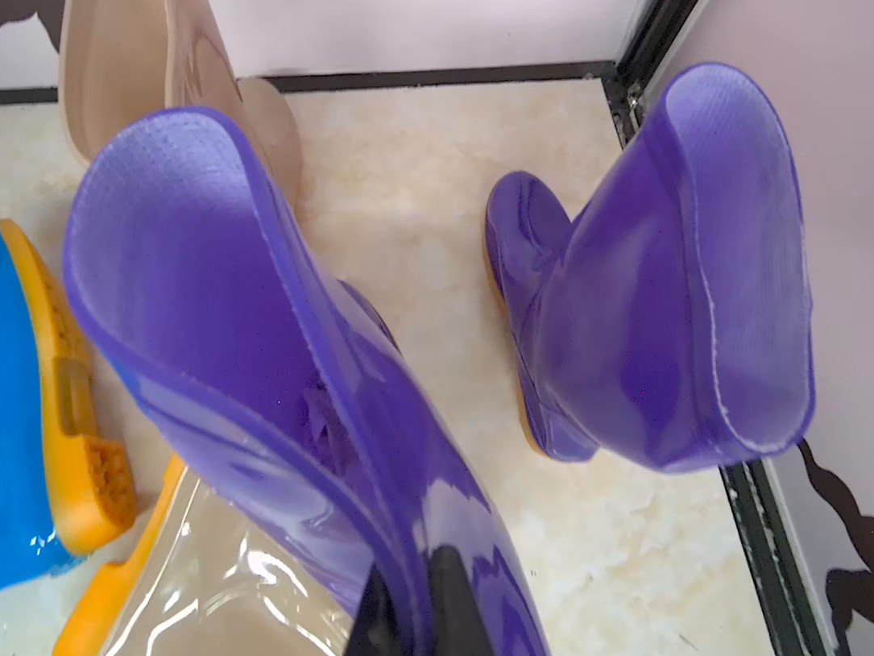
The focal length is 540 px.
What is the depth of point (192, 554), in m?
0.349
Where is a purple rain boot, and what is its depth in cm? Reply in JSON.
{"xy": [656, 297], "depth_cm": 23.6}
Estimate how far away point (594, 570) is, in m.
0.414
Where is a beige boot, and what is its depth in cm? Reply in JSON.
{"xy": [141, 59], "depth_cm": 28.8}
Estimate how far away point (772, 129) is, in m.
0.244
